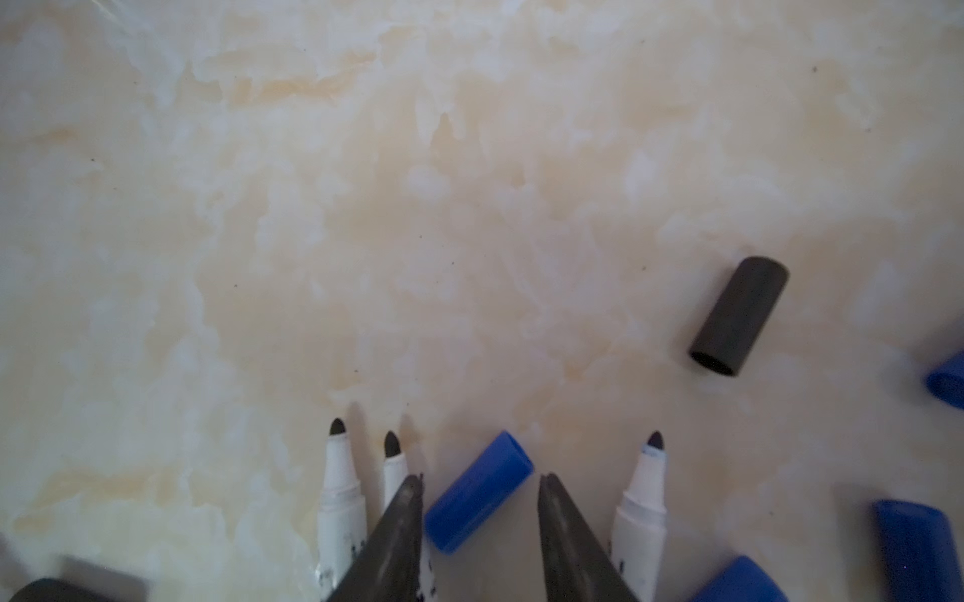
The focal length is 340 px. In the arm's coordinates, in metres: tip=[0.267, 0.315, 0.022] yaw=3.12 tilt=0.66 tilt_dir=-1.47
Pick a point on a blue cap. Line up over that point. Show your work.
Blue cap: at (500, 469)
Where the gripper would land: (476, 489)
Offset right in the image ≈ 0.007 m
Offset up in the image ≈ 0.005 m
Image right, in the arm's axes = (cos(yaw), sin(yaw)) = (cos(3.12), sin(3.12)) = (-1.000, 0.022)
Image up, in the arm's axes = (-sin(yaw), cos(yaw)) = (-0.022, -1.000)
Move = offset right × image right + offset up × image up = 0.007 × (-1.000, 0.022) + 0.005 × (-0.022, -1.000) = (-0.007, -0.005) m
Goal = tip + move = (0.267, 0.315) + (-0.007, -0.005) = (0.260, 0.310) m
Distance to move = √((-0.007)² + (-0.005)²) = 0.009 m
Already lined up (within 0.02 m)? 0.009 < 0.02, so yes
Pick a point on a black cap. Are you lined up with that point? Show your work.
Black cap: at (724, 341)
Where the gripper would land: (476, 489)
Offset right in the image ≈ 0.074 m
Offset up in the image ≈ 0.040 m
Image right, in the arm's axes = (cos(yaw), sin(yaw)) = (cos(3.12), sin(3.12)) = (-1.000, 0.022)
Image up, in the arm's axes = (-sin(yaw), cos(yaw)) = (-0.022, -1.000)
Move = offset right × image right + offset up × image up = 0.074 × (-1.000, 0.022) + 0.040 × (-0.022, -1.000) = (-0.075, -0.038) m
Goal = tip + move = (0.267, 0.315) + (-0.075, -0.038) = (0.192, 0.277) m
Distance to move = √((-0.075)² + (-0.038)²) = 0.084 m
Lined up (within 0.02 m)? 0.084 ≥ 0.02, so no
